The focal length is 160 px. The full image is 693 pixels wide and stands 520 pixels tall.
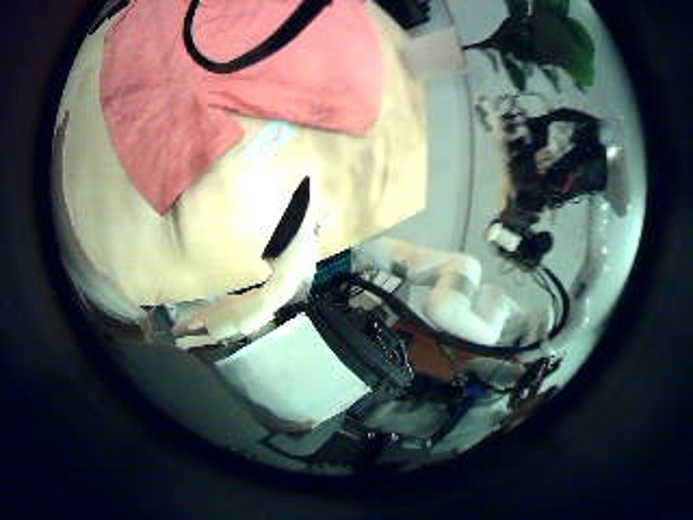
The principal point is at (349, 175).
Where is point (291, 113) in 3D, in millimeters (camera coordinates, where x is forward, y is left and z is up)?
(232, 88, 94)

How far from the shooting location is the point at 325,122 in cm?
28.4

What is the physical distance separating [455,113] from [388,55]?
718 mm

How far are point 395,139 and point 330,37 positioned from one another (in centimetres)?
32.0

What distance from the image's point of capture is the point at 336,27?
0.292 meters

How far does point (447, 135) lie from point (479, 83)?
409 mm

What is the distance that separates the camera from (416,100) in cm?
57.4

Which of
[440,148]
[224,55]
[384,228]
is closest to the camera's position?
[224,55]

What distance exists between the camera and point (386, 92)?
0.431 m

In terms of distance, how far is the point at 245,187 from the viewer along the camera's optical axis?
8.32 inches

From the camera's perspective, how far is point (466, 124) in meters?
0.853

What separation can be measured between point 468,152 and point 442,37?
719 mm

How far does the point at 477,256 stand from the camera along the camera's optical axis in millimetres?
841

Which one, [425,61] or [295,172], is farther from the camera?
[425,61]

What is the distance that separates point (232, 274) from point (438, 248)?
4.043 ft

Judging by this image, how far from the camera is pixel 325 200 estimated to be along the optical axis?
12.33 inches

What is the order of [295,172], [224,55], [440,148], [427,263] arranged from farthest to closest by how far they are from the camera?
[440,148] > [427,263] > [295,172] > [224,55]

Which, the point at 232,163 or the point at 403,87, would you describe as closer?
the point at 232,163

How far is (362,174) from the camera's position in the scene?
14.99 inches

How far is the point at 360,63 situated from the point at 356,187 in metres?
0.300

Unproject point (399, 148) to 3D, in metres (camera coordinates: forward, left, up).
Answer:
(0.491, -0.156, 0.084)

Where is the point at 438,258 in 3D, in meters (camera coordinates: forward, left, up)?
(0.313, -0.200, -0.187)

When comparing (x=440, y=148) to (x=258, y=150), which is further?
(x=440, y=148)
